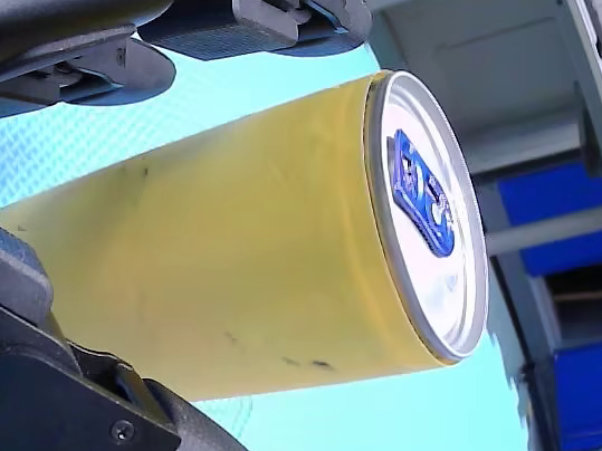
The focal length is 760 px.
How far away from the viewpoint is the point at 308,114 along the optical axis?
12.8cm

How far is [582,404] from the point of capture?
3.038 m

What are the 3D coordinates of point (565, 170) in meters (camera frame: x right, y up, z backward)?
(0.938, 0.200, -2.505)

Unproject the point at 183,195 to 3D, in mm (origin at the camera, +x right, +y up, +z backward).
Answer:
(-20, 5, -132)

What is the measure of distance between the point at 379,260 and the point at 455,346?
2.5cm

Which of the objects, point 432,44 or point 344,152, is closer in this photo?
point 344,152

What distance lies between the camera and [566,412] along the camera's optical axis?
3.066 metres

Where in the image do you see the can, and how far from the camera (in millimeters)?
[249, 248], 124 millimeters

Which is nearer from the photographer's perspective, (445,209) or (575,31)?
(445,209)

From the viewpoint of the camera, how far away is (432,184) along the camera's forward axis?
0.137 m

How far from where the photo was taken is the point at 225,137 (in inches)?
5.41

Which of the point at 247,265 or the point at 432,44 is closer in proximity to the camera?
the point at 247,265

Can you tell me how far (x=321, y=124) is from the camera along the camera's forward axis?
4.89 inches

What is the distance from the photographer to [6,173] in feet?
0.706

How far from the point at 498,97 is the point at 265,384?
2.439m

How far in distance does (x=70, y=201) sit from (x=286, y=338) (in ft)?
0.185

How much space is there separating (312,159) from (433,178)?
0.029 m

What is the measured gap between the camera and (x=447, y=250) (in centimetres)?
13.6
